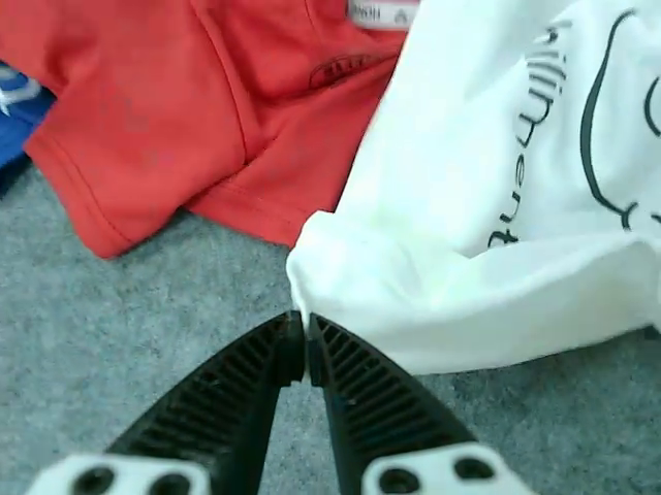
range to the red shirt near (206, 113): 19.9 centimetres
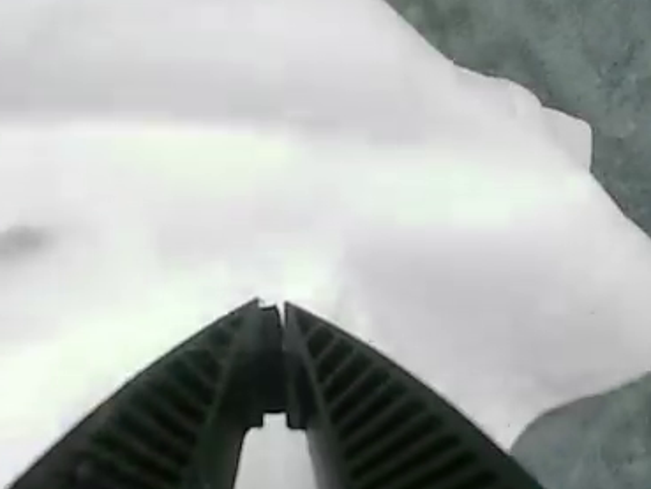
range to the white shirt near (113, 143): 16.7 centimetres
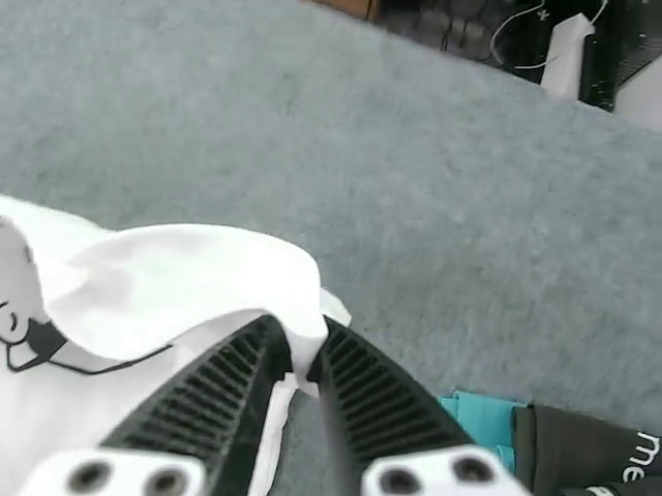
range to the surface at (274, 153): 32.8 centimetres
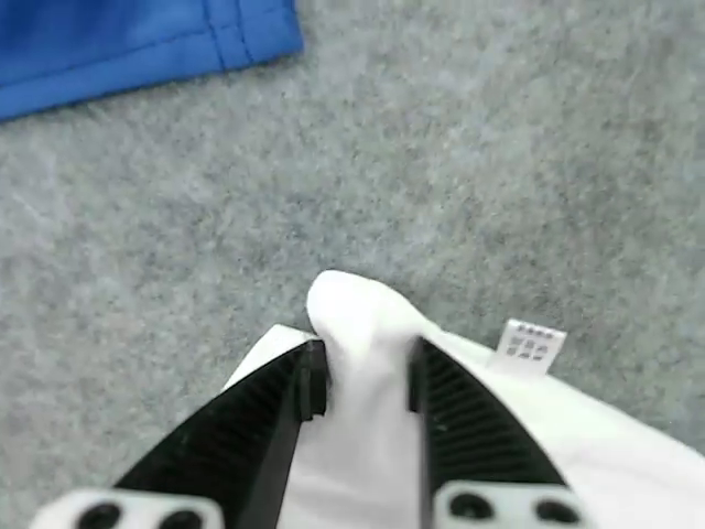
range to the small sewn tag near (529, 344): 13.4 centimetres
